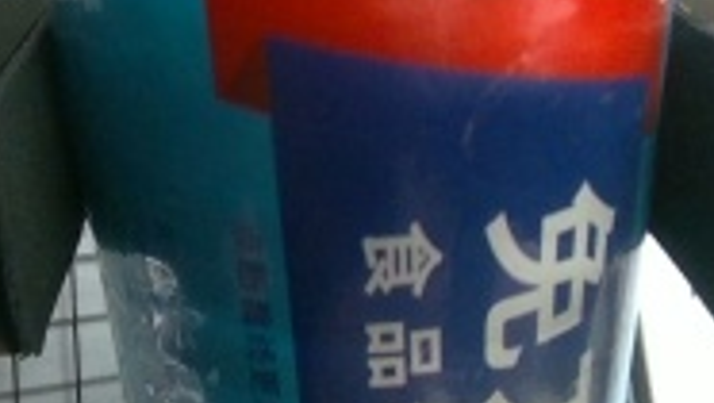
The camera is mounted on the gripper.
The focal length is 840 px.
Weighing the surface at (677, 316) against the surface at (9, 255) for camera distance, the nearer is the surface at (9, 255).
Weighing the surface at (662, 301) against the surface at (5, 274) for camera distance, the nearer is the surface at (5, 274).
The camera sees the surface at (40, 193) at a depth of 8.3 centimetres.
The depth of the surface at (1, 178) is 7.5 centimetres.
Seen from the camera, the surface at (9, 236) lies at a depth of 7.7 centimetres.
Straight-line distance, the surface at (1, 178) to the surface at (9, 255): 0.8 centimetres.
